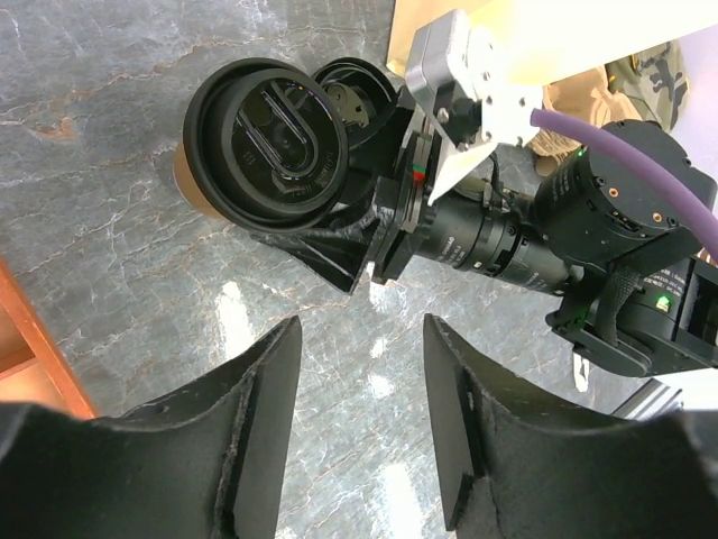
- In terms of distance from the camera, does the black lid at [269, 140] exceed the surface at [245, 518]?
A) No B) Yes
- B
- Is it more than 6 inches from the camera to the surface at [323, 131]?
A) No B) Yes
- B
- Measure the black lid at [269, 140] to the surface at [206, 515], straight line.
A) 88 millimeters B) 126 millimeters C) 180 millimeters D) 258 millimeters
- C
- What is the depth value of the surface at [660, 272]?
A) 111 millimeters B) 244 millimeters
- B
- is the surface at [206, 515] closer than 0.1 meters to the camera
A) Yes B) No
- A
